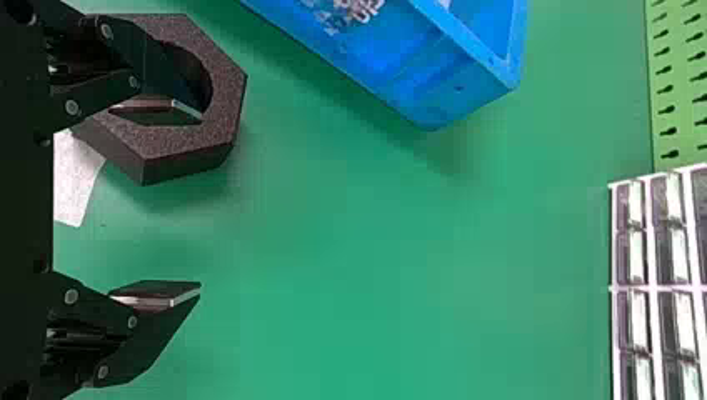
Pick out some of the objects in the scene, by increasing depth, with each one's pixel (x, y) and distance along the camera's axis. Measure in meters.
1. black hexagonal nut: [167, 149], 0.194 m
2. white paper: [77, 167], 0.213 m
3. blue plastic bin: [436, 62], 0.288 m
4. small metal part: [684, 312], 0.407 m
5. small metal part: [681, 274], 0.426 m
6. small metal part: [637, 300], 0.446 m
7. small metal part: [672, 180], 0.469 m
8. small metal part: [636, 237], 0.478 m
9. small metal part: [636, 189], 0.504 m
10. green perforated panel: [676, 29], 0.721 m

